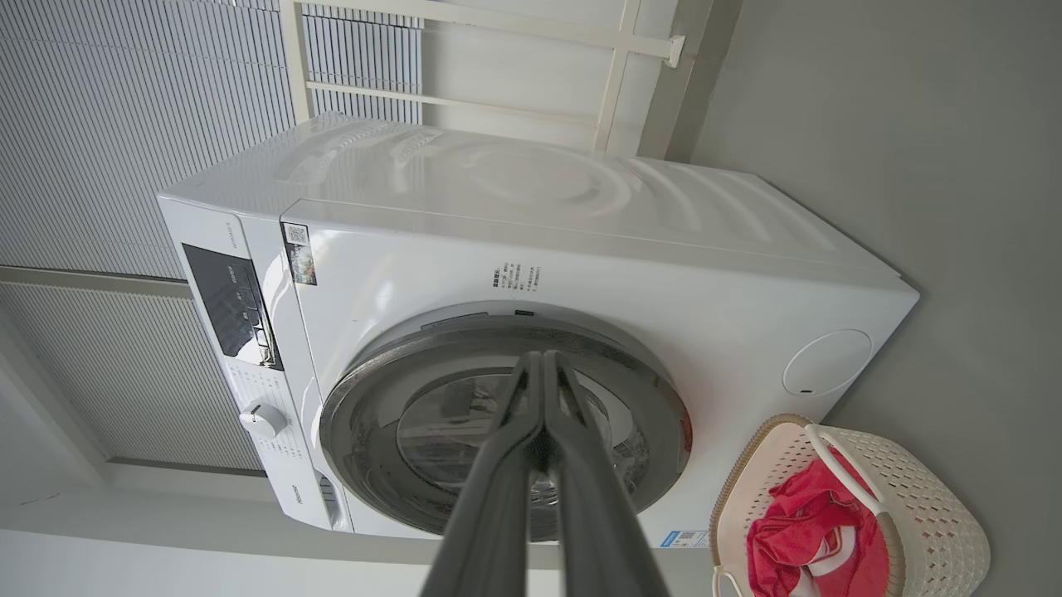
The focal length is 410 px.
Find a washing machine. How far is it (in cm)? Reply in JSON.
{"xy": [403, 251], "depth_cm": 42.0}
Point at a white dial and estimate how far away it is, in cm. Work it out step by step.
Position in the image: (263, 421)
Edges: (247, 405), (277, 433)
Span in the image = sqrt((277 - 247)^2 + (433 - 405)^2) = 41 px
True span: about 5.5 cm
Distance from the camera = focal length * true span / span in the image = 410 * 5.5 / 41 = 55.0 cm
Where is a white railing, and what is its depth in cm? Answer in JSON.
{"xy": [617, 40], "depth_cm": 110.8}
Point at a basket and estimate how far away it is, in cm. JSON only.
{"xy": [931, 529], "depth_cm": 34.6}
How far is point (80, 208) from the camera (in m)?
1.371
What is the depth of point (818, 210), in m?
0.654
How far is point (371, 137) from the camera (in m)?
0.666
